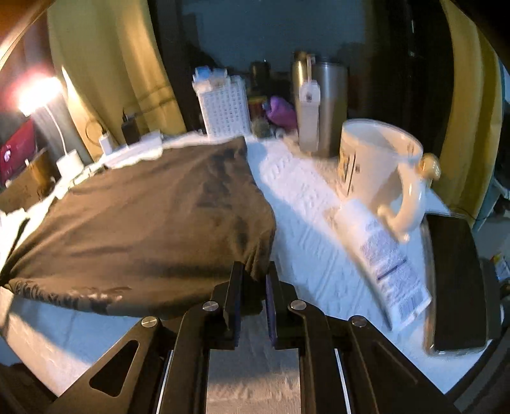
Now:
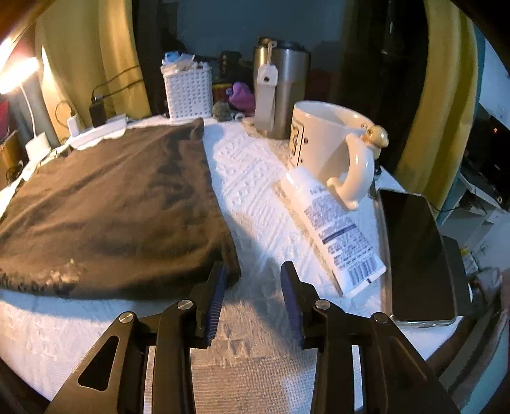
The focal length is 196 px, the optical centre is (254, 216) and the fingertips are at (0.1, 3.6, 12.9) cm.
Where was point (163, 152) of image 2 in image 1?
[209, 173]
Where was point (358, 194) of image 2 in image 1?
[410, 227]
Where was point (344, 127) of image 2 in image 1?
[395, 154]
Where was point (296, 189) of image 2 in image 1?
[352, 225]
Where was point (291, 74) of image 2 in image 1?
[333, 91]
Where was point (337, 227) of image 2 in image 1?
[390, 264]
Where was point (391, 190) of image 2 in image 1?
[436, 214]
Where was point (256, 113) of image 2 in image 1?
[300, 133]
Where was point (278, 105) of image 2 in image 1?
[322, 124]
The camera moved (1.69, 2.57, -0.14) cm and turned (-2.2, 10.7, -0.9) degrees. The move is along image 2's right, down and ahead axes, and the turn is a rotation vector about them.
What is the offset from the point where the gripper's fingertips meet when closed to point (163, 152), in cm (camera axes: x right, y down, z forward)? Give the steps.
Same point in image 1: (209, 173)
Lens distortion: too large to triangulate
Depth ≈ 23.6 cm
Right of the camera ≈ -12.4 cm
Down from the camera ≈ -8.8 cm
Offset = (right, down, depth) - fingertips = (-12.4, -8.8, 23.6) - (0.1, 3.6, 12.9) = (-12.5, -12.4, 10.7) cm
Between the fingers? no
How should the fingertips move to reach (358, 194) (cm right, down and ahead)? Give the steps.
Same point in image 1: (410, 227)
Lens distortion: too large to triangulate
Depth ≈ 15.1 cm
Right of the camera ≈ 8.9 cm
Down from the camera ≈ -1.9 cm
Offset = (right, down, depth) - fingertips = (8.9, -1.9, 15.1) - (0.1, 3.6, 12.9) = (8.8, -5.5, 2.2) cm
Between the fingers? no
